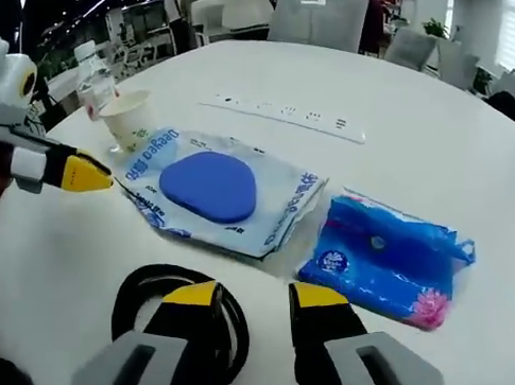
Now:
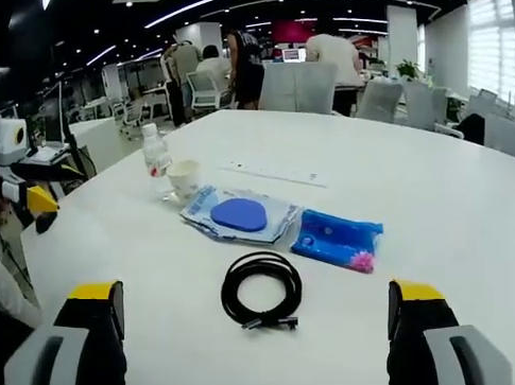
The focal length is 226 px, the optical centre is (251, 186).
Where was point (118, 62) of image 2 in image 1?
[123, 6]
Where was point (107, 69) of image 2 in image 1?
[111, 14]
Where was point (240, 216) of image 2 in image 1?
[209, 190]
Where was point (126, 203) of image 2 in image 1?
hidden
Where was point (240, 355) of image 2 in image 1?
out of view
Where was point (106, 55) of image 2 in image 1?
[109, 0]
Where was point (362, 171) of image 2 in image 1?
[412, 128]
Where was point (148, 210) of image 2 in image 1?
hidden
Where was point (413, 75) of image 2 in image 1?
[441, 36]
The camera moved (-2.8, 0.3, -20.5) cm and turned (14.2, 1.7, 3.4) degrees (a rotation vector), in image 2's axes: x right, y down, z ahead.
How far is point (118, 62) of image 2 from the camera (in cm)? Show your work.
Same point in image 1: (123, 6)
Lens distortion: too large to triangulate
Depth by eye ≈ 456.9 cm
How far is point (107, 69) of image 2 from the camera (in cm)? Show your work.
Same point in image 1: (111, 14)
Lens distortion: too large to triangulate
Depth by eye ≈ 449.7 cm
